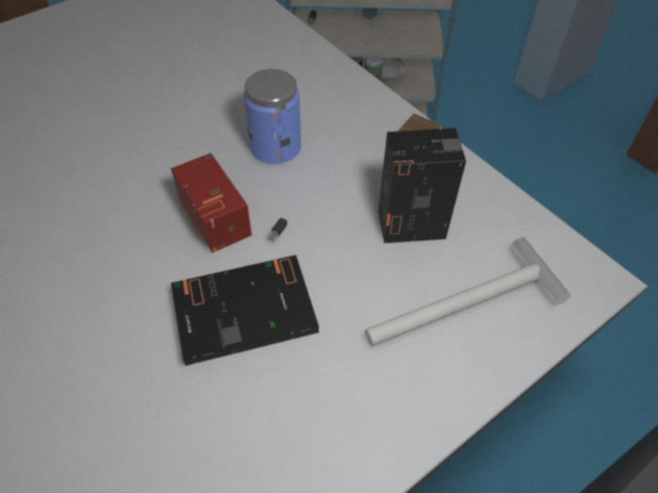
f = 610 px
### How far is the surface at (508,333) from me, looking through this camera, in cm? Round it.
Looks like 84 centimetres.

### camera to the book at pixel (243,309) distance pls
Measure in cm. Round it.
The camera is 84 centimetres from the book at pixel (243,309).

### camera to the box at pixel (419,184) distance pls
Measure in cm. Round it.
It's 83 centimetres away.

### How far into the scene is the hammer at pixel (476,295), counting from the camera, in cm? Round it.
Approximately 85 centimetres.

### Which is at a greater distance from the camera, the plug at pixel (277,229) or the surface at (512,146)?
The surface at (512,146) lies farther out.

